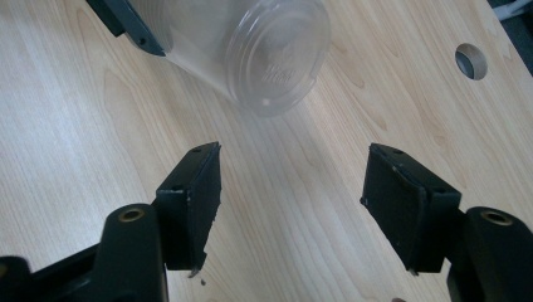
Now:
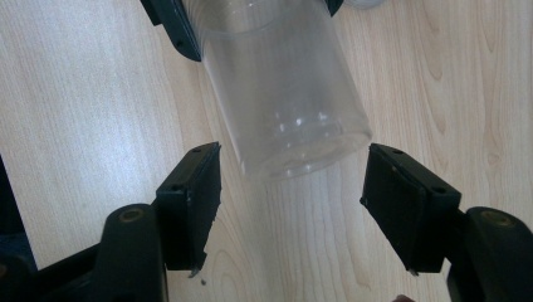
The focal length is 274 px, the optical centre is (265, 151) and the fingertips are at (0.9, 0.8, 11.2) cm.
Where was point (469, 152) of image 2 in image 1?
[416, 140]
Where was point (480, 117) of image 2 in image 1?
[412, 108]
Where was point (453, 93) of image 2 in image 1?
[380, 95]
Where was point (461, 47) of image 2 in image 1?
[371, 58]
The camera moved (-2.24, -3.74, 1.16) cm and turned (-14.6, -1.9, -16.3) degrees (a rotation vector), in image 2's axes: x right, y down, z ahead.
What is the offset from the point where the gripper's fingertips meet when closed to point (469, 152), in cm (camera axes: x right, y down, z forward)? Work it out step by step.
In image 1: (416, 140)
Lens distortion: small
With the camera's turn undone = (416, 140) rotated by (14.6, 1.9, 16.3) degrees = (439, 115)
Disparity in y = 115 − 152 = -37 px
Pixels from centre = 115 − 151 = -36 px
Depth = (focal length × move down − pixels from centre × move ahead) / disparity = (274 × (-3.74) − (-36) × 1.16) / (-37) = (-1024.76 − (-41.76)) / (-37) = -983 / (-37) = 26.6 cm
Right of the camera ≈ 20.1 cm
Down from the camera ≈ 0.1 cm
Offset = (right, down, depth) − fingertips = (20.1, 0.1, 26.6) − (0.9, 0.8, 11.2) = (19.2, -0.7, 15.4) cm
Between the fingers? no
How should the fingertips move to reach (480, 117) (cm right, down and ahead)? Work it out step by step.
In image 1: (412, 108)
Lens distortion: small
With the camera's turn undone = (412, 108) rotated by (14.6, 1.9, 16.3) degrees = (449, 81)
Disparity in y = 81 − 117 = -36 px
Pixels from centre = 81 − 151 = -70 px
Depth = (focal length × move down − pixels from centre × move ahead) / disparity = (274 × (-3.74) − (-70) × 1.16) / (-36) = (-1024.76 − (-81.2)) / (-36) = -943.56 / (-36) = 26.2 cm
Right of the camera ≈ 20.9 cm
Down from the camera ≈ -3.3 cm
Offset = (right, down, depth) − fingertips = (20.9, -3.3, 26.2) − (0.9, 0.8, 11.2) = (20.0, -4.1, 15.0) cm
Between the fingers? no
